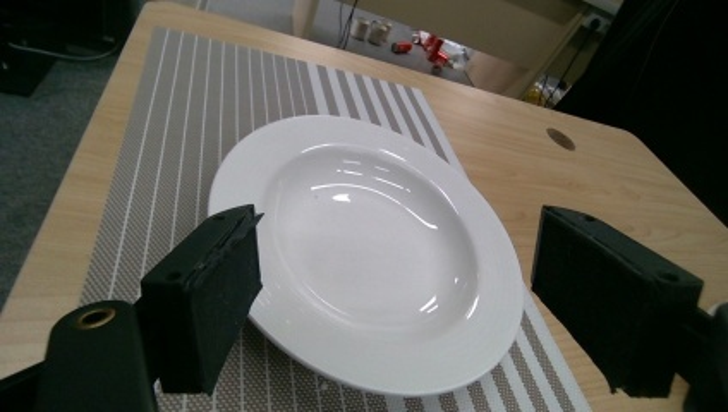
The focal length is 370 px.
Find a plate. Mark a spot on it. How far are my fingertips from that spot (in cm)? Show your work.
Where the fingertips would meet: pixel (397, 227), depth ≈ 11.2 cm
Plate: pixel (387, 304), depth ≈ 24.3 cm
Forward = object depth − fingertip depth = 24.3 − 11.2 = 13.1 cm
Right of the fingertips ≈ 0.6 cm
Down from the fingertips ≈ 5.8 cm
Straight-line distance = √(forward² + right² + down²) = √(13.1² + 0.6² + 5.8²) = 14.3 cm
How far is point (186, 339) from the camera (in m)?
0.063
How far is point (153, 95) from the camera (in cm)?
28.9
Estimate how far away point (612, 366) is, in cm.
7.0
